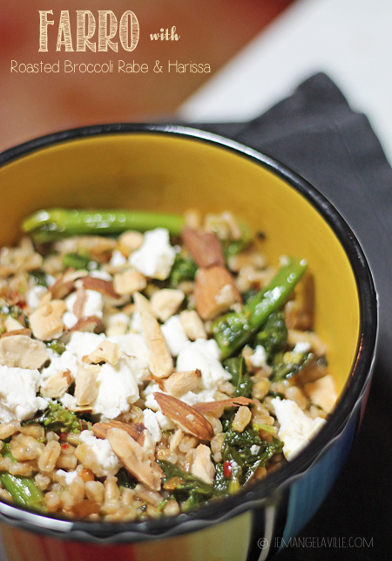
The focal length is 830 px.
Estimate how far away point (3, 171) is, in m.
0.270
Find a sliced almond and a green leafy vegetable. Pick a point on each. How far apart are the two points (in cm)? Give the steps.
Sliced almond: pixel (154, 341), depth ~ 25.4 cm
Green leafy vegetable: pixel (95, 222), depth ~ 29.5 cm
Offset in the image plane ~ 4.5 cm
Depth offset = 29.5 - 25.4 = 4.1 cm
Total distance = sqrt(offset in the image plane**2 + depth offset**2) = sqrt(4.5**2 + 4.1**2) = 6.1 cm
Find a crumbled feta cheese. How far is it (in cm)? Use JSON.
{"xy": [294, 427], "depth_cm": 24.1}
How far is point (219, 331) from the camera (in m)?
0.266
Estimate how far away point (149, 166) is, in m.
0.291
